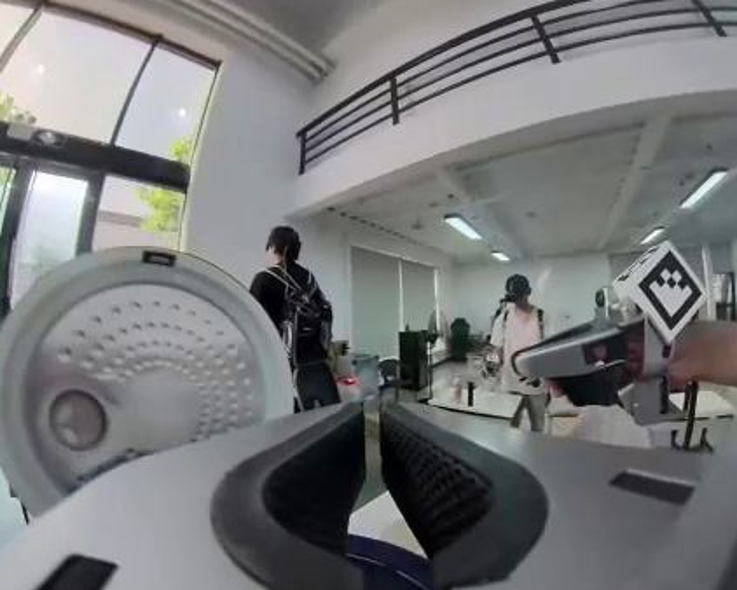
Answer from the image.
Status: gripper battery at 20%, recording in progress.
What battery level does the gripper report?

The gripper reports a battery level of 20%.

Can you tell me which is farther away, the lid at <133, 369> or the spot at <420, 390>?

the spot at <420, 390>

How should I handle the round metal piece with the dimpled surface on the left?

Hold it steadily by its rim and move it slowly so it doesn't knock into anything.

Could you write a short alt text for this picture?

A wide-angle view past a gripper's dark jaws into a bright white room with people wearing backpacks and a balcony above.

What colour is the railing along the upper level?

Black

